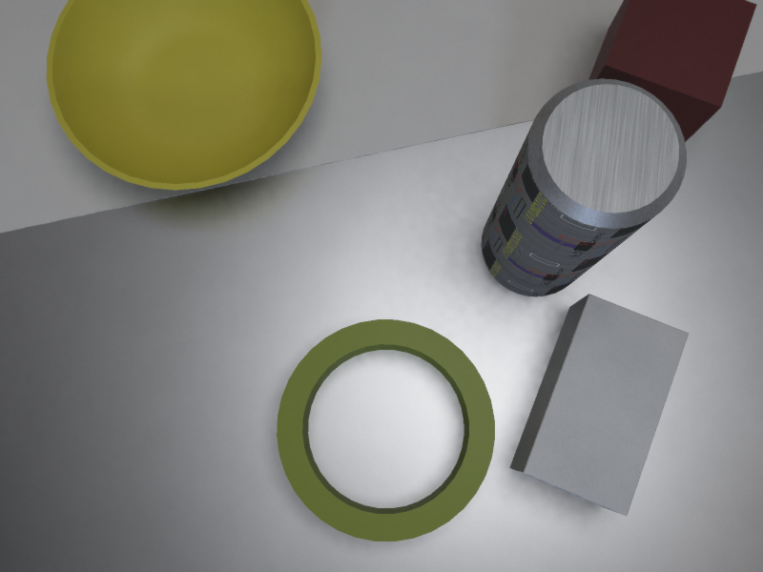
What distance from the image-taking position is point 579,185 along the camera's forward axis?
23.7 centimetres

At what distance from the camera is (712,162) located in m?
0.379

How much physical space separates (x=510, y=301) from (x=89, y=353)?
0.697 feet

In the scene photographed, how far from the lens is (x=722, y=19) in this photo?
0.334m

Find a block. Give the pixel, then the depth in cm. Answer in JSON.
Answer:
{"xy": [677, 52], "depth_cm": 33.1}

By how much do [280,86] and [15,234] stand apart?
15.7 centimetres

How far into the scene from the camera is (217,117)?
38.1 cm

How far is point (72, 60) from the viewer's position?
0.367m

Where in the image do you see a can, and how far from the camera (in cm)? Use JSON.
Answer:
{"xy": [582, 184], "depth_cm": 23.7}

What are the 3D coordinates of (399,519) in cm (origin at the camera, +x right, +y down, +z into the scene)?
(0.8, 10.4, 32.3)

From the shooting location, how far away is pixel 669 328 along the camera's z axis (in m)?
0.325

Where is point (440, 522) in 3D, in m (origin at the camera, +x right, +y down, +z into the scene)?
(0.026, 0.105, 0.322)

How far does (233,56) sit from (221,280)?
12.1cm

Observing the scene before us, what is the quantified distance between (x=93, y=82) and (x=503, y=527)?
30.2cm

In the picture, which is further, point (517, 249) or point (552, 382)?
point (552, 382)

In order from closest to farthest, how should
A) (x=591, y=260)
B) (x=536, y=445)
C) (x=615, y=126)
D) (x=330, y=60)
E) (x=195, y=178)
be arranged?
1. (x=615, y=126)
2. (x=591, y=260)
3. (x=536, y=445)
4. (x=195, y=178)
5. (x=330, y=60)

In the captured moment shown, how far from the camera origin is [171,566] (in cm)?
34.3

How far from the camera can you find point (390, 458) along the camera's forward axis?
0.352 metres

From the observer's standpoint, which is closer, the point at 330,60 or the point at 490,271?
the point at 490,271
